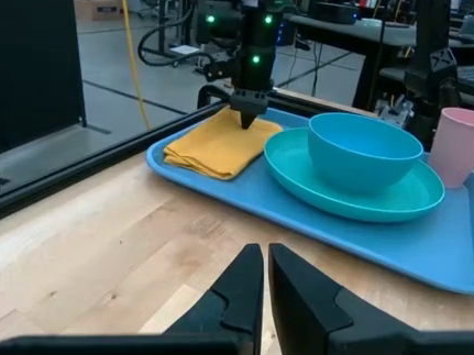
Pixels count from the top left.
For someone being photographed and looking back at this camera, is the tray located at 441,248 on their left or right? Left.
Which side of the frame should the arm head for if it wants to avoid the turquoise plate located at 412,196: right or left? Left.
